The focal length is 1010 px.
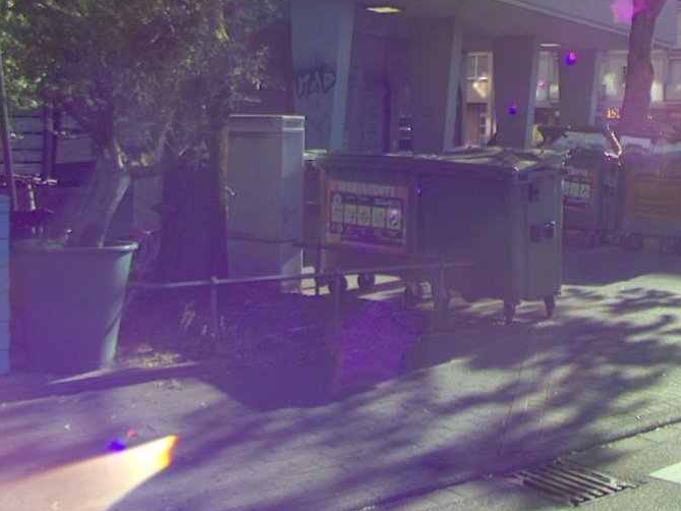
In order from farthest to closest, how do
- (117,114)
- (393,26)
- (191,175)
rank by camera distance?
(393,26) → (191,175) → (117,114)

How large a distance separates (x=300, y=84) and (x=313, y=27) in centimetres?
108

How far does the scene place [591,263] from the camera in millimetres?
11758

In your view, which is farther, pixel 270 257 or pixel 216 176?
pixel 270 257

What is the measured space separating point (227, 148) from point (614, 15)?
18020mm

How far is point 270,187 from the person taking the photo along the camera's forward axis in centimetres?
935

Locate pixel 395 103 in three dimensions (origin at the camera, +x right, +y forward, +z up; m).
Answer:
(1.57, 28.16, 4.11)

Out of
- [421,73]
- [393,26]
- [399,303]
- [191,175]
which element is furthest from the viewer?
[393,26]

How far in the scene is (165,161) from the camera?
6.47 metres

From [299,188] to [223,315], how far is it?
6.16ft

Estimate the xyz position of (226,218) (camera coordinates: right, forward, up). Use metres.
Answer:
(-0.88, 8.10, 0.29)

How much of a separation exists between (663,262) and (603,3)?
12.9m

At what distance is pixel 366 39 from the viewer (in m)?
26.9

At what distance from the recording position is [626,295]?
940 cm

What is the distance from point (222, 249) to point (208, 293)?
174cm

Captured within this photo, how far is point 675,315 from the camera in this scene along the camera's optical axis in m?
8.54

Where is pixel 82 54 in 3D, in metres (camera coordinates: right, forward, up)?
(-1.54, 6.22, 1.18)

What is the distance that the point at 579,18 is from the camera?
2238 cm

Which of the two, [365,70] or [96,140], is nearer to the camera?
[96,140]

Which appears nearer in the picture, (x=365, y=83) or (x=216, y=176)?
(x=216, y=176)

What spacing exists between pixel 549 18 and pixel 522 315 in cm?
1569

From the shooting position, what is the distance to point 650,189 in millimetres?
13128

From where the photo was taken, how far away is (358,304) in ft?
28.3
